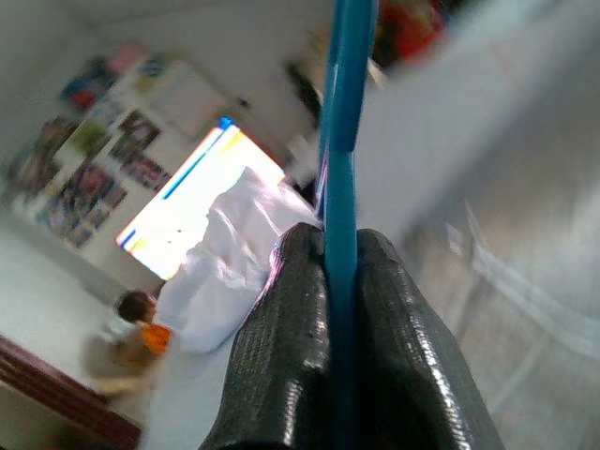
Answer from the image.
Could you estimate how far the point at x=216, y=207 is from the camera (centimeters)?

I'd estimate 49.3 centimeters.

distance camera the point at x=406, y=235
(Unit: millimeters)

Approximately 326 millimeters.

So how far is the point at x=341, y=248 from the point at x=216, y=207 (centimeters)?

My estimate is 43.5 centimeters.

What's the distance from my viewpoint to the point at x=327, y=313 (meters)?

0.065 meters or so.

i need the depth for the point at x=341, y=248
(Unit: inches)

About 3.0 inches.

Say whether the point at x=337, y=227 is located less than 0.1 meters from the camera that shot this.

yes

